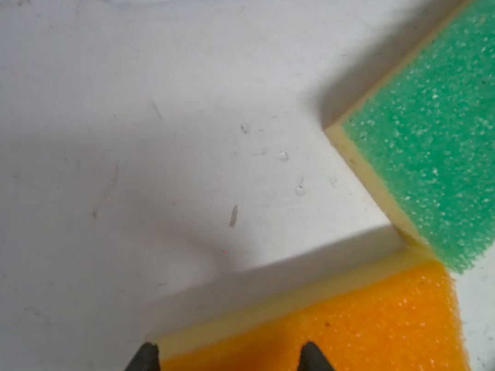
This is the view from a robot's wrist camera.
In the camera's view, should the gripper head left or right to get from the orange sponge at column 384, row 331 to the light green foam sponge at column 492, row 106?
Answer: Right.
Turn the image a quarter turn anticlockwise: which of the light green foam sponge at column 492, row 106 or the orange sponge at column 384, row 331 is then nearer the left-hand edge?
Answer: The light green foam sponge.
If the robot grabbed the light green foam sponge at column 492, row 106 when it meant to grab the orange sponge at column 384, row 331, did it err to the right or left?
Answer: Right.
